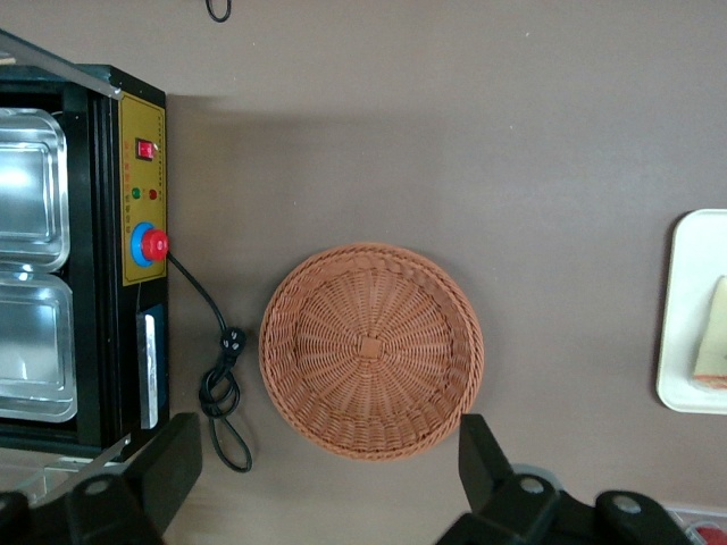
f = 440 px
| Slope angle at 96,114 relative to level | 25 deg |
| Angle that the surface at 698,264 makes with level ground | 0 deg |
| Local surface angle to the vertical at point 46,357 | 87 deg |
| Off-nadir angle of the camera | 10 deg |
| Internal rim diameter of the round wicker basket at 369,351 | 10.8 inches |
